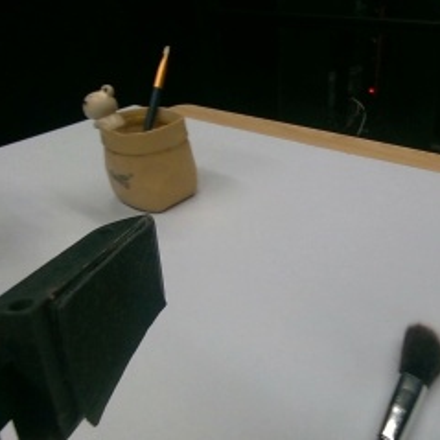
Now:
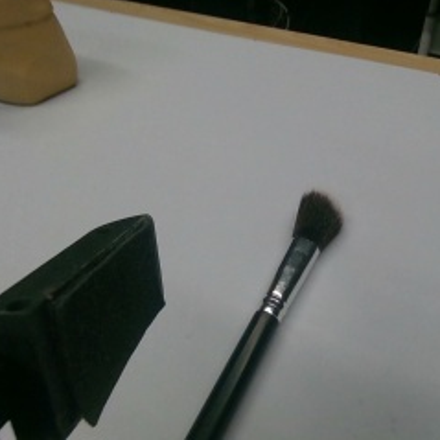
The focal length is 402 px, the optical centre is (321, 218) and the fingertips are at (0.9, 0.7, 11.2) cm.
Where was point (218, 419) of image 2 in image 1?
out of view
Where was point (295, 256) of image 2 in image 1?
[403, 395]
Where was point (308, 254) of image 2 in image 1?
[416, 393]
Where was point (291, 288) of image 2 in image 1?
[402, 428]
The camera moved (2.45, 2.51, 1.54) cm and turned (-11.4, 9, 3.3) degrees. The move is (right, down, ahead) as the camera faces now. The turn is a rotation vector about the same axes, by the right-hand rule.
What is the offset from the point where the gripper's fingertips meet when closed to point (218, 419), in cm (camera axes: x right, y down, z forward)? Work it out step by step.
Same point in image 1: out of view, so can't triangulate
Estimated depth ~ 14.2 cm
Right of the camera = (x - centre x) * depth / focal length = (218 - 321) * 14.2 / 402 = -3.6 cm
Down from the camera = (y - centre y) * depth / focal length = (419 - 218) * 14.2 / 402 = 7.1 cm
From the fingertips = (right, down, depth) - fingertips = (-3.6, 7.1, 14.2) - (0.9, 0.7, 11.2) = (-4.5, 6.4, 3.0) cm
If I closed now, would that point be between the fingertips? no
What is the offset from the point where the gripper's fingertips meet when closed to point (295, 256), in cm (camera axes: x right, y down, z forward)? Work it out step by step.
Same point in image 1: (403, 395)
Lens distortion: small
With the camera's turn undone = (403, 395) rotated by (11.4, -9, -3.3) degrees = (343, 301)
Parallax in x = 343 - 295 = 48 px
Pixels from centre = 343 - 321 = 22 px
Depth = (focal length * move right - pixels from centre * move ahead) / parallax = (402 * 2.45 - 22 * 1.54) / 48 = (984.9 - 33.88) / 48 = 951.02 / 48 = 19.8 cm
Right of the camera = (x - centre x) * depth / focal length = (295 - 321) * 19.8 / 402 = -1.3 cm
Down from the camera = (y - centre y) * depth / focal length = (256 - 218) * 19.8 / 402 = 1.9 cm
From the fingertips = (right, down, depth) - fingertips = (-1.3, 1.9, 19.8) - (0.9, 0.7, 11.2) = (-2.2, 1.2, 8.6) cm
If I closed now, would that point be between the fingertips? no
